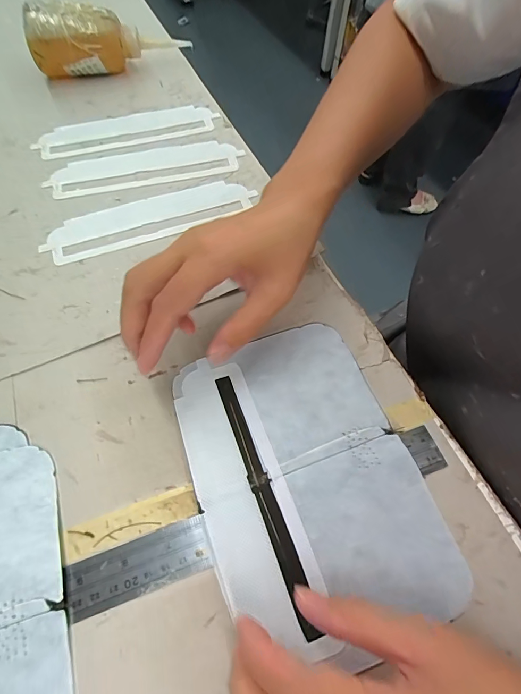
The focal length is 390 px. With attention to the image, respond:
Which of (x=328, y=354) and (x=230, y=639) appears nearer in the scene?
(x=230, y=639)

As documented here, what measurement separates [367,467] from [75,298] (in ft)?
0.819

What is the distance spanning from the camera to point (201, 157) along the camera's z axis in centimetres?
38.8

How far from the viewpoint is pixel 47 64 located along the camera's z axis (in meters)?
0.425

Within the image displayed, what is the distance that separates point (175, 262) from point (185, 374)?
0.287 ft

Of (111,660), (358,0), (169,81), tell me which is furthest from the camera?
(358,0)

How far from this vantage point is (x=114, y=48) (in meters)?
0.423

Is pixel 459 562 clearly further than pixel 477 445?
No

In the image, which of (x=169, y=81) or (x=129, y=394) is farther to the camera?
(x=169, y=81)

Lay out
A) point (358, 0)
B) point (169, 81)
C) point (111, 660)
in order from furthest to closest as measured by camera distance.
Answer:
1. point (358, 0)
2. point (169, 81)
3. point (111, 660)

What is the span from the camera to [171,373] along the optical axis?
0.920 ft

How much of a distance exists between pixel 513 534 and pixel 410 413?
0.089 metres

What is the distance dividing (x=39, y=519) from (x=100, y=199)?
0.273m

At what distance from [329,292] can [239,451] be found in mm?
143

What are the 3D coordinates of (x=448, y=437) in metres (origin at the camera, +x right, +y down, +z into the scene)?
(0.125, 0.060, 0.259)

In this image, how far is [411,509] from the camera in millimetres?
238

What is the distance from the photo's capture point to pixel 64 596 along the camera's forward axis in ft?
0.701

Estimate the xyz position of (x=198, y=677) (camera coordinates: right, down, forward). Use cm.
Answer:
(-3.2, 17.0, 20.0)

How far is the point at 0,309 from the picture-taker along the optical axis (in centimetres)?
30.3

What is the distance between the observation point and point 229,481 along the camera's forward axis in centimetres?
24.3

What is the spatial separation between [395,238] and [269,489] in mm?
1328

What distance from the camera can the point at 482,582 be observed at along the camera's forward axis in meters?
0.220

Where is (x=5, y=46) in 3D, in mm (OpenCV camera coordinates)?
(-383, -452, 585)
